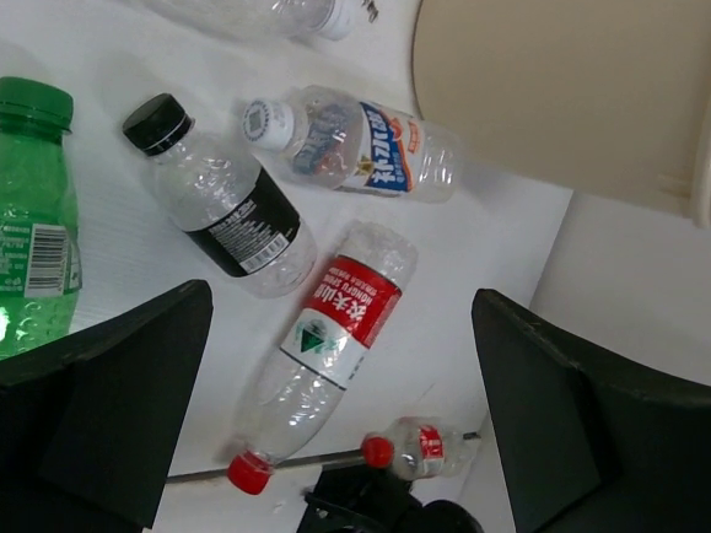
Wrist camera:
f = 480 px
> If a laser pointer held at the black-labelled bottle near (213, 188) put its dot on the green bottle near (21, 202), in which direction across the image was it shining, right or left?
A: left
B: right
A
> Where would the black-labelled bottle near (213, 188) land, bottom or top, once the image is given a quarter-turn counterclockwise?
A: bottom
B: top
A
